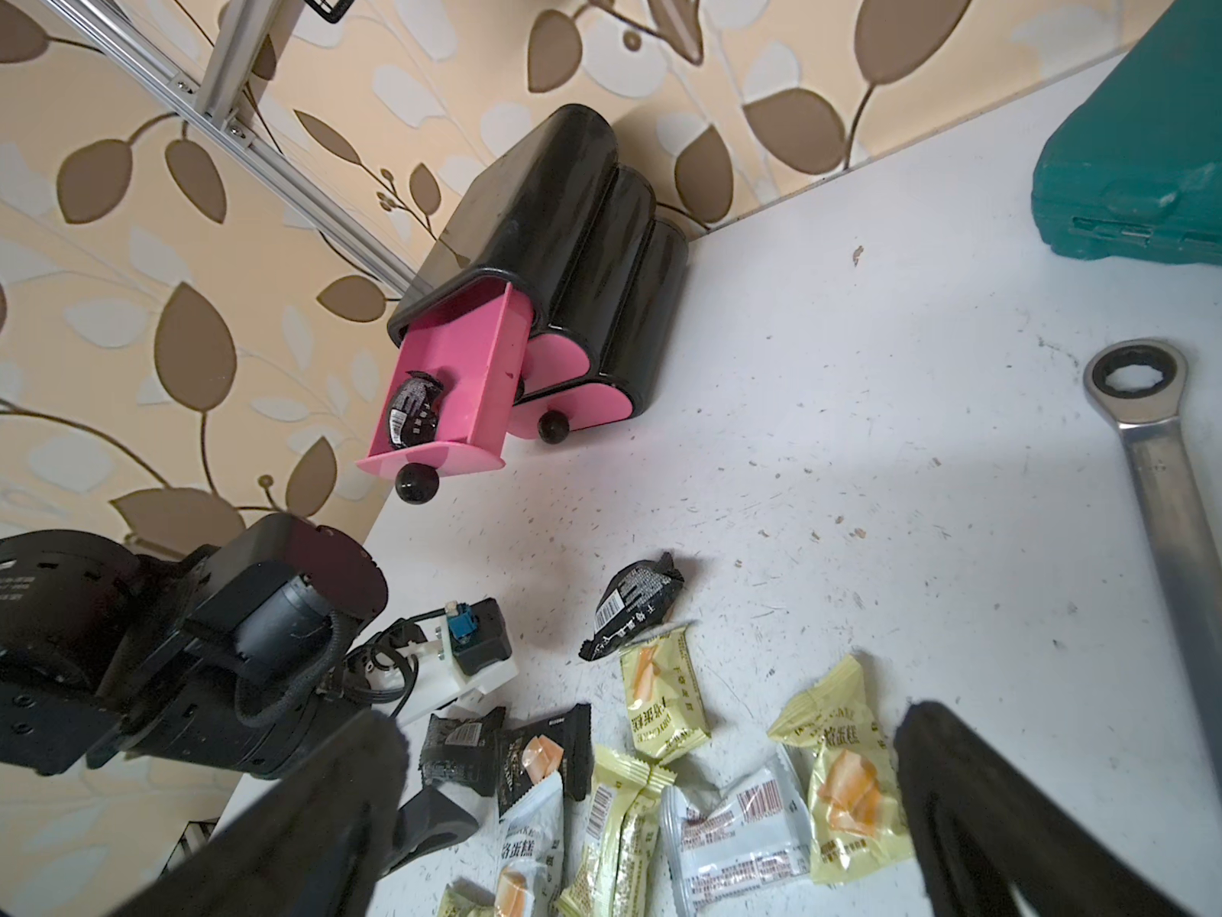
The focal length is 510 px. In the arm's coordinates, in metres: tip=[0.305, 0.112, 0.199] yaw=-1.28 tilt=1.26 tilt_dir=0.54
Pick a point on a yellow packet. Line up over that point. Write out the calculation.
Yellow packet: at (859, 823)
Where the gripper would land: (907, 842)
Error right in the picture ≈ -0.015 m
Error up in the picture ≈ 0.007 m
Picture right, in the arm's axes = (cos(yaw), sin(yaw)) = (cos(-1.28), sin(-1.28)) = (0.287, -0.958)
Picture up, in the arm's axes = (-sin(yaw), cos(yaw)) = (0.958, 0.287)
Move = error right × picture right + error up × picture up = -0.015 × (0.287, -0.958) + 0.007 × (0.958, 0.287) = (0.002, 0.016) m
Target = tip + move = (0.305, 0.112) + (0.002, 0.016) = (0.307, 0.128) m
Distance to move = √(0.002² + 0.016²) = 0.016 m
Lined up already (within 0.02 m)? 0.016 < 0.02, so yes
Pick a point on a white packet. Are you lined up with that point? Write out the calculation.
White packet: at (528, 883)
Where the gripper would land: (907, 842)
Error right in the picture ≈ -0.197 m
Error up in the picture ≈ -0.008 m
Picture right, in the arm's axes = (cos(yaw), sin(yaw)) = (cos(-1.28), sin(-1.28)) = (0.287, -0.958)
Picture up, in the arm's axes = (-sin(yaw), cos(yaw)) = (0.958, 0.287)
Move = error right × picture right + error up × picture up = -0.197 × (0.287, -0.958) + (-0.008) × (0.958, 0.287) = (-0.064, 0.186) m
Target = tip + move = (0.305, 0.112) + (-0.064, 0.186) = (0.241, 0.298) m
Distance to move = √((-0.064)² + 0.186²) = 0.197 m
Lined up (within 0.02 m)? 0.197 ≥ 0.02, so no
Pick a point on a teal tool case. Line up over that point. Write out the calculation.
Teal tool case: at (1205, 157)
Where the gripper would land: (907, 842)
Error right in the picture ≈ 0.202 m
Error up in the picture ≈ 0.208 m
Picture right, in the arm's axes = (cos(yaw), sin(yaw)) = (cos(-1.28), sin(-1.28)) = (0.287, -0.958)
Picture up, in the arm's axes = (-sin(yaw), cos(yaw)) = (0.958, 0.287)
Move = error right × picture right + error up × picture up = 0.202 × (0.287, -0.958) + 0.208 × (0.958, 0.287) = (0.257, -0.134) m
Target = tip + move = (0.305, 0.112) + (0.257, -0.134) = (0.562, -0.022) m
Distance to move = √(0.257² + (-0.134)²) = 0.290 m
Lined up already (within 0.02 m)? 0.290 ≥ 0.02, so no
